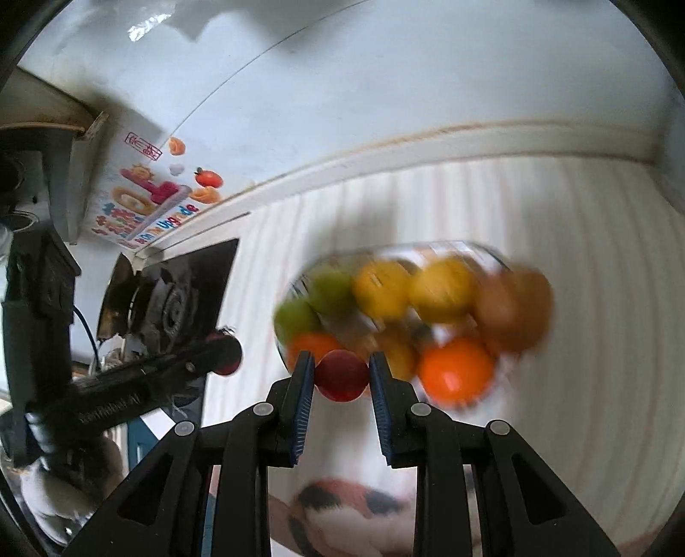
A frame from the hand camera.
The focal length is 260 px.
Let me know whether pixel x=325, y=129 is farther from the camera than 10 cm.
yes

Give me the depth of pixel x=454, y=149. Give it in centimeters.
28.0 cm

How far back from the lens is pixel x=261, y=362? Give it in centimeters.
35.7 cm

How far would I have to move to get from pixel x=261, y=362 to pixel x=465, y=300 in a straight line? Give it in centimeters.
28.4 cm

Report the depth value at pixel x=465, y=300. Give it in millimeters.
190 mm

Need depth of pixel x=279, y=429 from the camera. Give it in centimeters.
7.1 cm

